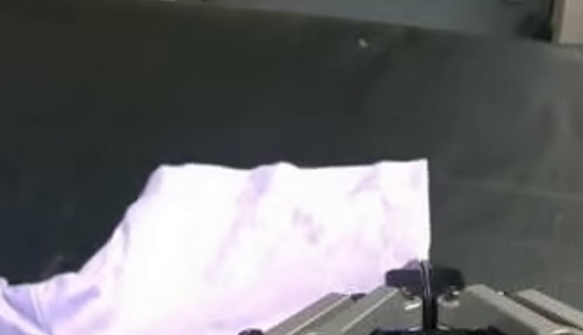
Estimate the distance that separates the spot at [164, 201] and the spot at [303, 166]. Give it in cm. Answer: 7.2
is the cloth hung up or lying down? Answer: it's lying down, spread out on the surface.
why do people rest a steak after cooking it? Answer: resting it helps the meat hold onto its juices when you cut it.
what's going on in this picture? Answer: a metal gripper is at the edge of a pale piece of fabric that's on a dark surface.
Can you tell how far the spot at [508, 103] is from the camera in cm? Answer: 31.7
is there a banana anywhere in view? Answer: no, there's no banana in view.
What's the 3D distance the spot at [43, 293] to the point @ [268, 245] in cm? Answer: 10.1
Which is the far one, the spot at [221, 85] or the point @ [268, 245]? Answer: spot at [221, 85]
